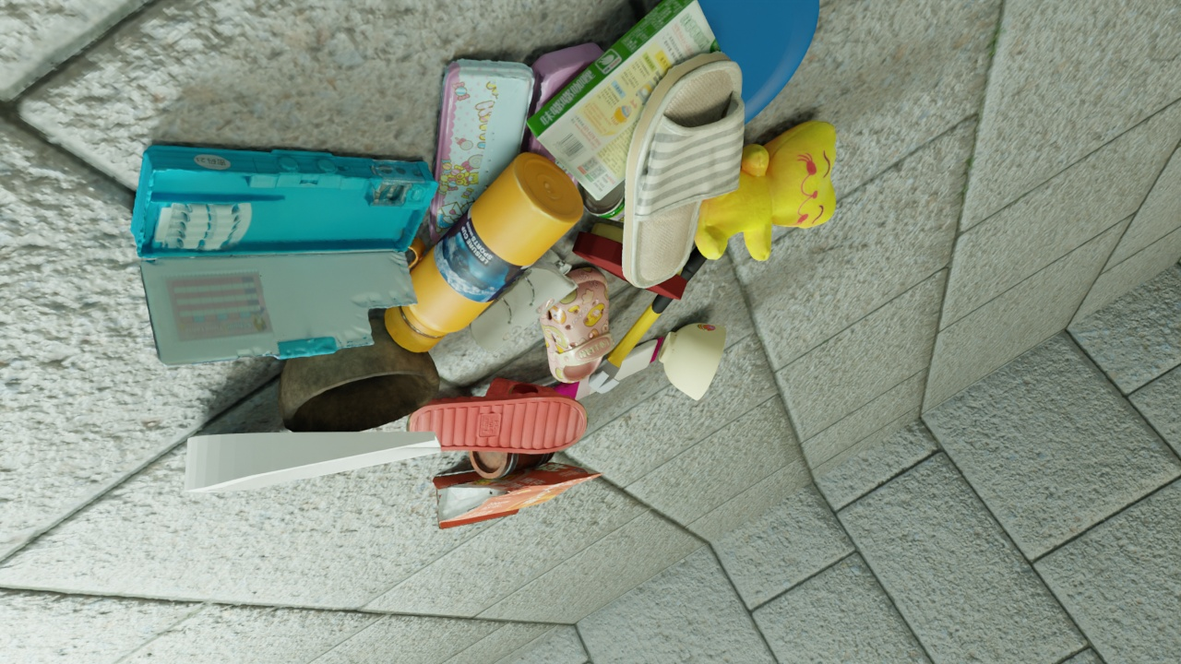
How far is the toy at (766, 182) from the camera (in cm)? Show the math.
Edges: (694, 241), (835, 150)
Actual span ≈ 19.2 cm
Span in the image = √((835 − 694)² + (241 − 150)²) = 168 px
Focal length ≈ 850 px
Depth = focal length × actual span / span in the image = 850 × 19.2 / 168 = 97.1 cm
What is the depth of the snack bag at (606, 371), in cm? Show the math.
Edges: (558, 393), (663, 339)
Actual span ≈ 17.6 cm
Span in the image = √((663 − 558)² + (393 − 339)²) = 118 px
Depth = focal length × actual span / span in the image = 850 × 17.6 / 118 = 126.8 cm
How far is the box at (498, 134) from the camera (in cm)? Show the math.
Edges: (596, 44), (430, 243)
Actual span ≈ 23.4 cm
Span in the image = √((596 − 430)² + (243 − 44)²) = 259 px
Depth = focal length × actual span / span in the image = 850 × 23.4 / 259 = 76.8 cm
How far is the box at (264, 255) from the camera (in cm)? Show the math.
Edges: (130, 226), (420, 226)
Actual span ≈ 23.7 cm
Span in the image = 420 − 130 = 290 px
Depth = focal length × actual span / span in the image = 850 × 23.7 / 290 = 69.5 cm
